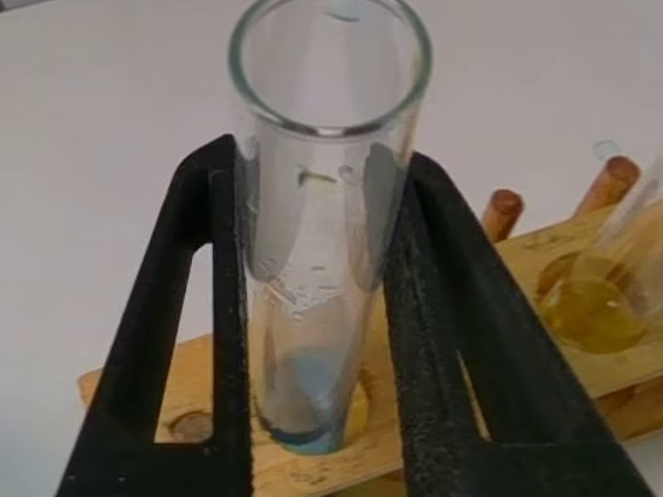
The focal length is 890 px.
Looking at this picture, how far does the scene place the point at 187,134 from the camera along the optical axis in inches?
12.08

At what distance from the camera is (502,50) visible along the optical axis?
13.20 inches

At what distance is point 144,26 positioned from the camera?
0.329 meters

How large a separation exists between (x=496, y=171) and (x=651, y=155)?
54 mm

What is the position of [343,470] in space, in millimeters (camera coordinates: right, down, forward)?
(2, 41, 168)

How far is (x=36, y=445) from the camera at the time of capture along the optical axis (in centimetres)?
25.3

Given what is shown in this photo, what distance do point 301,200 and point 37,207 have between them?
8.14 inches

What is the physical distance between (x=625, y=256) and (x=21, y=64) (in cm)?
23.5

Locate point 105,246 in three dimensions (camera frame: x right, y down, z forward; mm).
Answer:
(-74, -1, 285)

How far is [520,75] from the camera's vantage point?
0.330 meters

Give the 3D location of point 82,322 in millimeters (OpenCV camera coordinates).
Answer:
(-78, 23, 272)

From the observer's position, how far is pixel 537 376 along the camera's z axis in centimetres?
9.1

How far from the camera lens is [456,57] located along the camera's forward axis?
1.090 ft

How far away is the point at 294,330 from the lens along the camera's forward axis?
0.423ft

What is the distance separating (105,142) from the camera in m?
0.304
